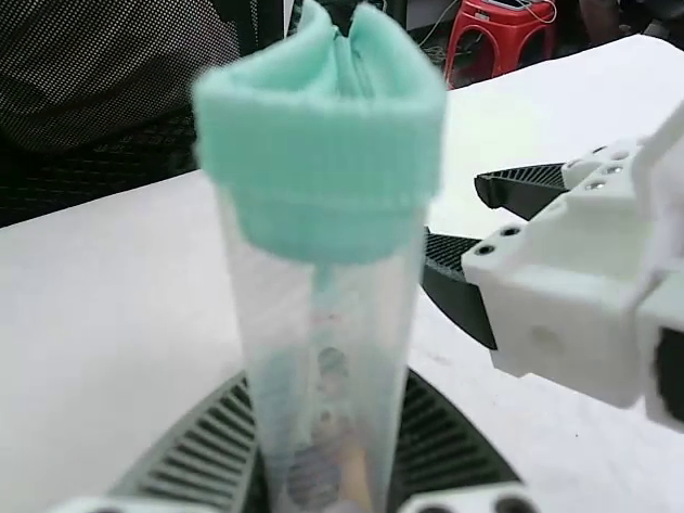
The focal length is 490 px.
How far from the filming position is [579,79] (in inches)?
19.55

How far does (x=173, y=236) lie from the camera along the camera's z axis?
0.347m

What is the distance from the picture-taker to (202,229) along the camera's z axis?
35.2cm

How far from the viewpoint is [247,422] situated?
0.095 m

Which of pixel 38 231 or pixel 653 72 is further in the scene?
pixel 653 72

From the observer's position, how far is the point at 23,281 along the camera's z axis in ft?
1.047

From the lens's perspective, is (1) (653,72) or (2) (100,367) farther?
(1) (653,72)

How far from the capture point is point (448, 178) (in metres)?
0.390

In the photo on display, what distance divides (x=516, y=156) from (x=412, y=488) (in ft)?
1.220

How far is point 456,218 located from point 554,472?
0.180 metres

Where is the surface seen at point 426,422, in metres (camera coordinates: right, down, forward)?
(0.016, 0.032, 0.095)

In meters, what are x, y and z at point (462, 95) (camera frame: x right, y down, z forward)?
(0.119, -0.158, 0.484)

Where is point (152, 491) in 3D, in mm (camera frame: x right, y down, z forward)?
(-29, 36, 76)

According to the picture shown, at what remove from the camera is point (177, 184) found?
0.390 meters

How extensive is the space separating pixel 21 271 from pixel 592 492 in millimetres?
356

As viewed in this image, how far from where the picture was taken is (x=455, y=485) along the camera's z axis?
0.263ft

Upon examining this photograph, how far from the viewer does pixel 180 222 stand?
357mm

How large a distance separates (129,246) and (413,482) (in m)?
0.307

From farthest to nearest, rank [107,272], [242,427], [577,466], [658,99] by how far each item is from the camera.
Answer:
1. [658,99]
2. [107,272]
3. [577,466]
4. [242,427]

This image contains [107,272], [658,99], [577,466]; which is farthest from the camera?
[658,99]

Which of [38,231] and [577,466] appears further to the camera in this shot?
[38,231]

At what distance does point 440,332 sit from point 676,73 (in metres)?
0.416
